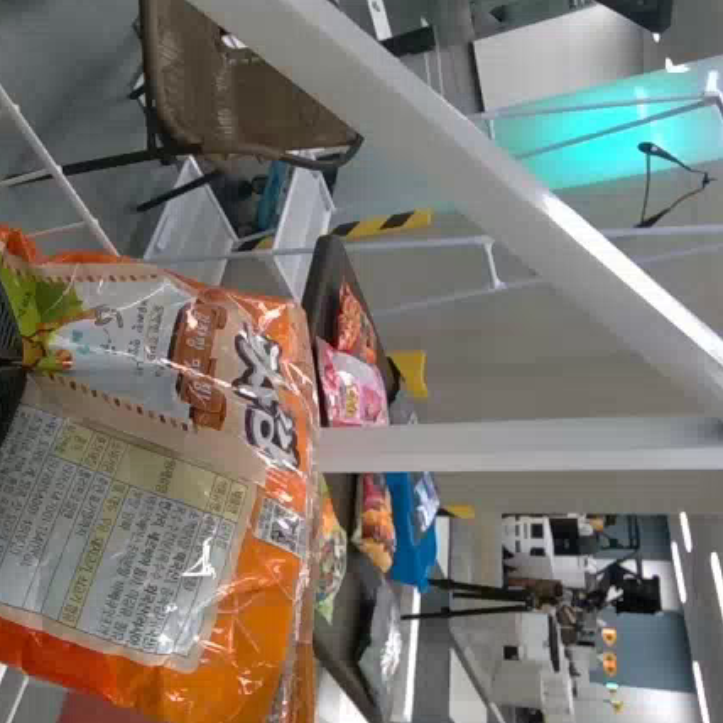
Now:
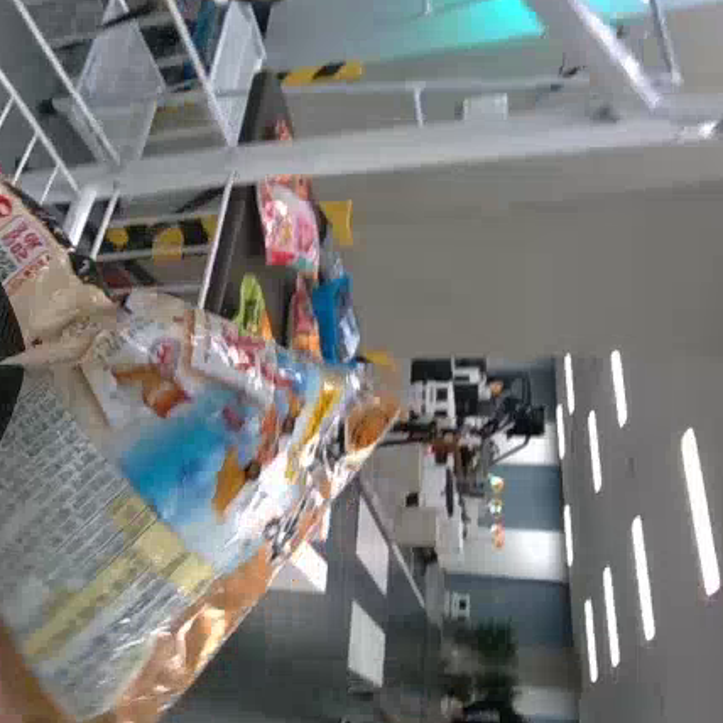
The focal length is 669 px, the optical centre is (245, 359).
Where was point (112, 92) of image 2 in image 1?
[181, 251]
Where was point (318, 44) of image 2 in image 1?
[385, 195]
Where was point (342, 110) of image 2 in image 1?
[410, 261]
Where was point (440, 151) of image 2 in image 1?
[504, 464]
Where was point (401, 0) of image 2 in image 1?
hidden
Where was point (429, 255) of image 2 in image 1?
[512, 407]
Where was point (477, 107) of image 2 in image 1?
hidden
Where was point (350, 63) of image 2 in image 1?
[418, 211]
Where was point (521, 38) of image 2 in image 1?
[594, 183]
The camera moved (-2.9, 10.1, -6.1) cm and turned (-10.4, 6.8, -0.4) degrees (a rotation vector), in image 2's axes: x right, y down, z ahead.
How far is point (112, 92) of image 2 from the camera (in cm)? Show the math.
Same point in image 1: (181, 251)
Lens distortion: small
With the camera's turn undone = (181, 251) rotated by (10.4, -6.8, 0.4) degrees = (95, 117)
Disparity in y = 117 - 92 = 25 px
Pixels from centre = 117 - 359 = -242 px
Depth = (focal length × move down - pixels from centre × move ahead) / disparity = (669 × 10.1 - (-242) × (-6.1)) / 25 = (6756.9 - 1476.2) / 25 = 5280.7 / 25 = 211.2 cm
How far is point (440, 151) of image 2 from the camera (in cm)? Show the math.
Same point in image 1: (504, 464)
Lens distortion: small
With the camera's turn undone = (504, 464) rotated by (10.4, -6.8, 0.4) degrees = (413, 341)
Disparity in y = 341 - 151 = 190 px
Pixels from centre = 341 - 359 = -18 px
Depth = (focal length × move down - pixels from centre × move ahead) / disparity = (669 × 10.1 - (-18) × (-6.1)) / 190 = (6756.9 - 109.8) / 190 = 6647.1 / 190 = 35.0 cm
